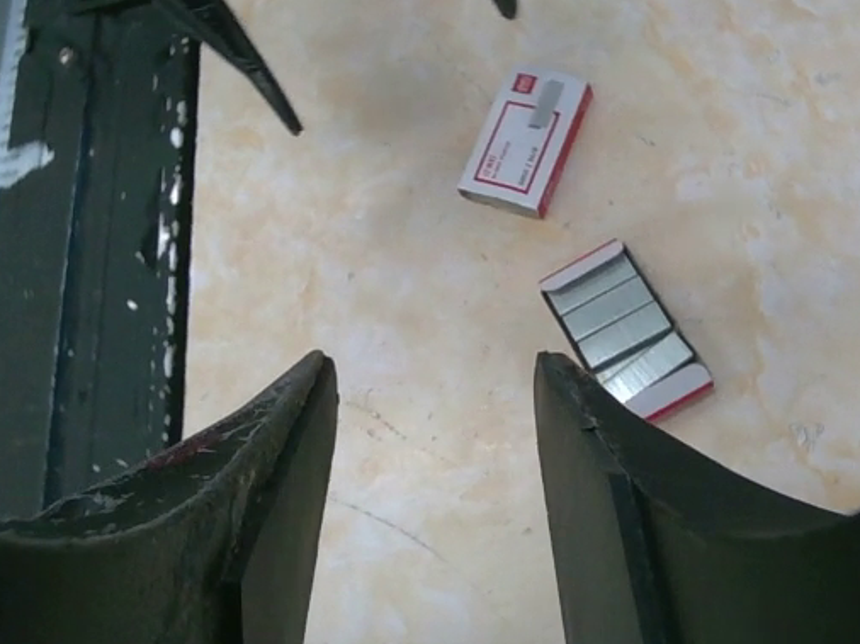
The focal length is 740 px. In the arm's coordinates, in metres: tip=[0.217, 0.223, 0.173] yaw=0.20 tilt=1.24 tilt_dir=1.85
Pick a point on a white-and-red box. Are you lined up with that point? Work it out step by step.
White-and-red box: at (539, 107)
Going straight down, the gripper lands at: (534, 461)
Error right in the picture ≈ 0.009 m
Error up in the picture ≈ 0.156 m
Picture right, in the arm's axes = (cos(yaw), sin(yaw)) = (cos(0.20), sin(0.20)) = (0.980, 0.199)
Picture up, in the arm's axes = (-sin(yaw), cos(yaw)) = (-0.199, 0.980)
Move = error right × picture right + error up × picture up = 0.009 × (0.980, 0.199) + 0.156 × (-0.199, 0.980) = (-0.022, 0.155) m
Target = tip + move = (0.217, 0.223) + (-0.022, 0.155) = (0.195, 0.378) m
Length of the move = √((-0.022)² + 0.155²) = 0.157 m
Lined up (within 0.02 m)? 0.157 ≥ 0.02, so no
